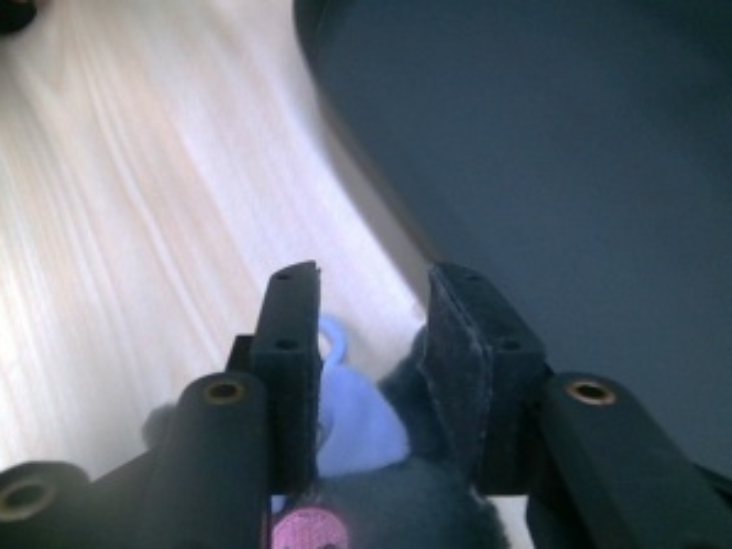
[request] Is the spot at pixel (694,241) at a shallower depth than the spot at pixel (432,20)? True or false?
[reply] true
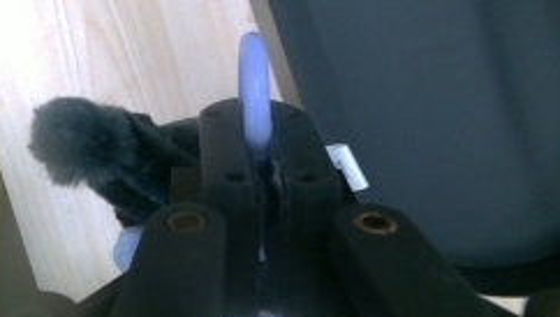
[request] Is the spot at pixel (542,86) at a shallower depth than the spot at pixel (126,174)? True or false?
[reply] false
